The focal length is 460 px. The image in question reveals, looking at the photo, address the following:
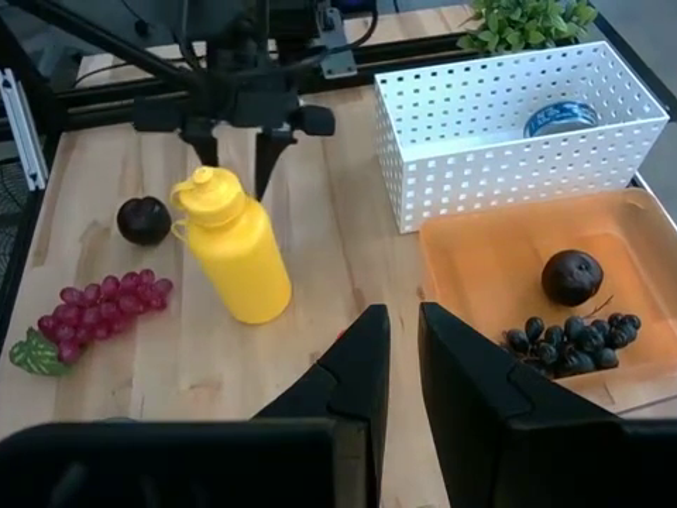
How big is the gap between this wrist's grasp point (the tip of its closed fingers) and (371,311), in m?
0.014

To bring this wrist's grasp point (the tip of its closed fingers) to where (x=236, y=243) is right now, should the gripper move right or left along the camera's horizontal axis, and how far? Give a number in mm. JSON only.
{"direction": "left", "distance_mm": 100}

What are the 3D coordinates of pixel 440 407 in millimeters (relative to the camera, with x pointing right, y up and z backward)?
(20, -29, -87)

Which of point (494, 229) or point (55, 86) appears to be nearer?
point (494, 229)

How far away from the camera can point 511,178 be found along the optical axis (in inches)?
18.99

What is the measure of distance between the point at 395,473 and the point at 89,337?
33.1cm

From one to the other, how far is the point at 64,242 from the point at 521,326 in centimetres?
54.1

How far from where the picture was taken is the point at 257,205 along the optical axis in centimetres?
39.2

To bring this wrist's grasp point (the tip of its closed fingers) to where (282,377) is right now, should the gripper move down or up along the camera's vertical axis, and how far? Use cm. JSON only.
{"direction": "down", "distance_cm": 10.4}

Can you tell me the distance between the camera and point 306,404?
6.2 centimetres

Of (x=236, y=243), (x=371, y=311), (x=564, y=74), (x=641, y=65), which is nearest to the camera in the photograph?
(x=371, y=311)

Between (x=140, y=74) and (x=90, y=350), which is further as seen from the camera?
(x=140, y=74)

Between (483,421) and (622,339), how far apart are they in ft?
1.315

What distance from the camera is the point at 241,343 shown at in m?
0.481

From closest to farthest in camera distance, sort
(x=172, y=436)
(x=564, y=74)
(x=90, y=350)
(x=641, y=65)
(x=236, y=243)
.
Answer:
(x=172, y=436) < (x=236, y=243) < (x=90, y=350) < (x=564, y=74) < (x=641, y=65)

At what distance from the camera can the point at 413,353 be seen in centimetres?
45.8

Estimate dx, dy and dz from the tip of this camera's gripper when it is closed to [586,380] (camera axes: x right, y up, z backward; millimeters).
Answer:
(196, -91, -272)

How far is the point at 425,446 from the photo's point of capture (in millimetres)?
409

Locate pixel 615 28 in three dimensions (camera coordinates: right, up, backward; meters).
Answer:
(1.386, 1.124, -2.176)

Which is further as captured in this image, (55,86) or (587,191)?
(55,86)

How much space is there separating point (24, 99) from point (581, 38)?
73.0 centimetres

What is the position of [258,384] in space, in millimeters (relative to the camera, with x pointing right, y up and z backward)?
(-77, -128, -456)

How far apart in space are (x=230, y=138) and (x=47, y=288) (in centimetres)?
29.4

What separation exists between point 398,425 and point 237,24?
376mm

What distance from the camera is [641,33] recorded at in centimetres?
214.4

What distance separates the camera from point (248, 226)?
0.380 meters

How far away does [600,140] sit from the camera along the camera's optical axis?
453 millimetres
